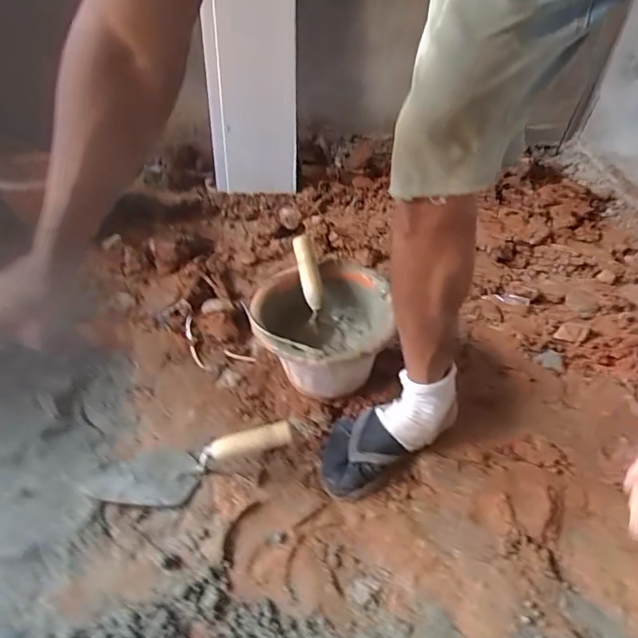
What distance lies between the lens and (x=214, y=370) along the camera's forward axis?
2.786ft

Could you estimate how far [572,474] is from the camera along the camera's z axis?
74.3cm

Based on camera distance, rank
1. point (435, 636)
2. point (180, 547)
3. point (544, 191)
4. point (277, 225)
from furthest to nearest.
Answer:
1. point (544, 191)
2. point (277, 225)
3. point (180, 547)
4. point (435, 636)

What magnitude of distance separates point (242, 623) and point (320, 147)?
1379mm

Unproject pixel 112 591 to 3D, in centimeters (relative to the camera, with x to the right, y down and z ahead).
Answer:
(-24.7, 32.7, 55.2)

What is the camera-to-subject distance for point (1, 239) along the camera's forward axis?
2.991 ft

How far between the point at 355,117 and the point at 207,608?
1.486 metres

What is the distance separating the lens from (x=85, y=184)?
42.9cm

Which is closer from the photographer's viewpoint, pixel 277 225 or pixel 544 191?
pixel 277 225

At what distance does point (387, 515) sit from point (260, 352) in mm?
376

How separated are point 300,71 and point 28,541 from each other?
3.830ft

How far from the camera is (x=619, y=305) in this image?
3.519 ft

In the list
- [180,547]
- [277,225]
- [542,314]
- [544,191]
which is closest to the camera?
[180,547]

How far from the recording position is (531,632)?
0.561 m

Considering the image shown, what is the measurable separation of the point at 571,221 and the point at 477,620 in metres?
1.134

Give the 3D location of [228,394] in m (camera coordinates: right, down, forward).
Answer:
(-0.157, 0.132, 0.799)

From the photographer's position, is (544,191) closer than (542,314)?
No

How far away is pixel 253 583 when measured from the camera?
0.579 meters

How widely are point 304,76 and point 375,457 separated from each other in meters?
1.017

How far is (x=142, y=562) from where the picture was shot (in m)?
0.583

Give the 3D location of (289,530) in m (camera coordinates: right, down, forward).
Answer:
(-0.040, 0.291, 0.634)

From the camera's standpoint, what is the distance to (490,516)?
26.42 inches

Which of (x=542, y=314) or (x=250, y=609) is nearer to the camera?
(x=250, y=609)
